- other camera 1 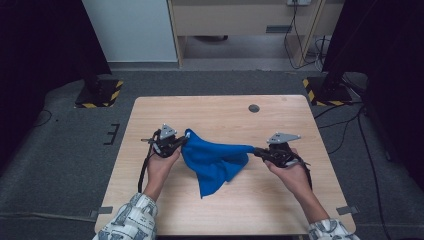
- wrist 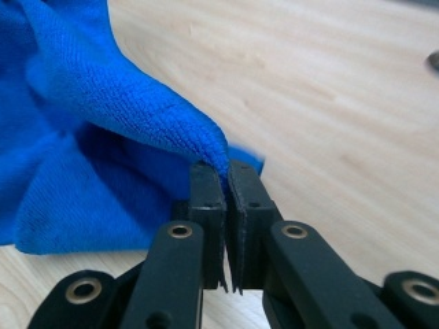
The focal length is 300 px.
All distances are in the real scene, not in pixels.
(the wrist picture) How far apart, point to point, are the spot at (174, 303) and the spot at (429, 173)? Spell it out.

twenty-three centimetres

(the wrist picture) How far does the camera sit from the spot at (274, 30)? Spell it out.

thirty-three centimetres

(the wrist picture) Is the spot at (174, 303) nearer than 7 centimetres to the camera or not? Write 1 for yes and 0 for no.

1

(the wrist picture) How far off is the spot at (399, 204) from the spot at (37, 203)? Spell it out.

twenty-four centimetres

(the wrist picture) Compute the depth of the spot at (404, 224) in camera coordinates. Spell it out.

twenty centimetres

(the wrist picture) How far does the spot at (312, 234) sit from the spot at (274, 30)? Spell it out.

thirty-one centimetres

